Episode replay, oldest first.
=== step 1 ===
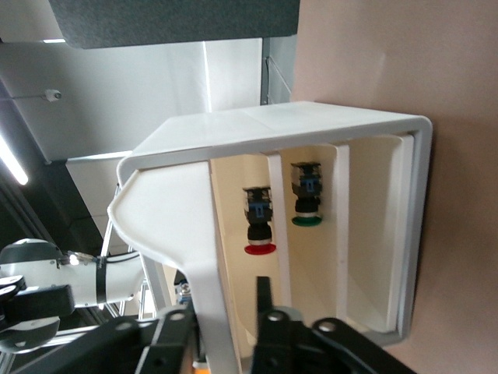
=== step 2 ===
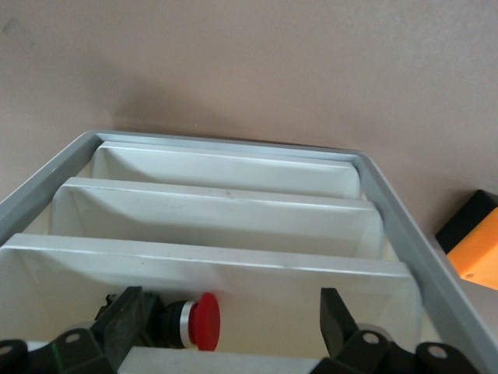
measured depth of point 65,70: 0.281 metres
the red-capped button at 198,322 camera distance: 0.187 metres
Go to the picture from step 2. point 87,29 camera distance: 0.261 metres
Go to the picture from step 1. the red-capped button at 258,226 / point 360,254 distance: 0.145 metres
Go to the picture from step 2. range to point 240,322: 0.213 metres
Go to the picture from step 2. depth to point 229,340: 0.225 metres
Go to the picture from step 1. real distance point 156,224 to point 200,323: 0.057 metres
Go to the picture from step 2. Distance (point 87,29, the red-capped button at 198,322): 0.259 metres
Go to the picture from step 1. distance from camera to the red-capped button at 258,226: 0.351 metres
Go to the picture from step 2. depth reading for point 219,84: 0.280 metres
